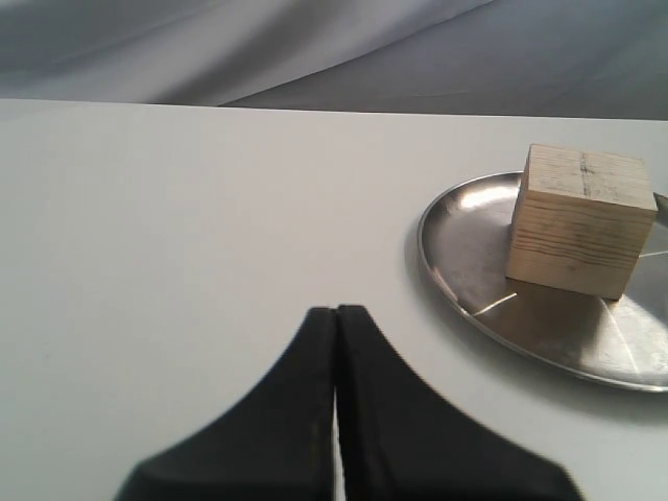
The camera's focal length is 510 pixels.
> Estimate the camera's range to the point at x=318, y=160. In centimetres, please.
approximately 56.3 cm
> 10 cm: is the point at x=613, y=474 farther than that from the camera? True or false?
true
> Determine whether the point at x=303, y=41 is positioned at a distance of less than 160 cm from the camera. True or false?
true
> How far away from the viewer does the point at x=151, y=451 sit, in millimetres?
approximately 286 mm
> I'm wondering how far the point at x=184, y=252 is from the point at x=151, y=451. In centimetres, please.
approximately 18.0 cm
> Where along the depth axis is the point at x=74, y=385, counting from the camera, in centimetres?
approximately 32.2 cm
